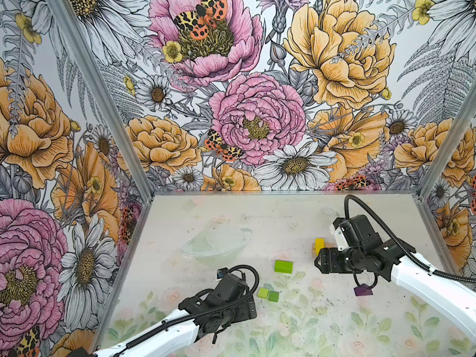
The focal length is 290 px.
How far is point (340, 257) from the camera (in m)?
0.737
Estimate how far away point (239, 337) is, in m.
0.857
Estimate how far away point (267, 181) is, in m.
1.234
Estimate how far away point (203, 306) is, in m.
0.615
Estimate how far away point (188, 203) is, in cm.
121.8
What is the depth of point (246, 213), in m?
1.168
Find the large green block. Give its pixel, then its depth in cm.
(282, 266), 101.7 cm
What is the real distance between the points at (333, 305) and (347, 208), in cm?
36.2
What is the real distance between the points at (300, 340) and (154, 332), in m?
0.473
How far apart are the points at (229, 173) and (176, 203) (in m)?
0.259
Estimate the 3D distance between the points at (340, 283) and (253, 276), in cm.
29.7
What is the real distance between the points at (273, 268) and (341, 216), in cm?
36.8
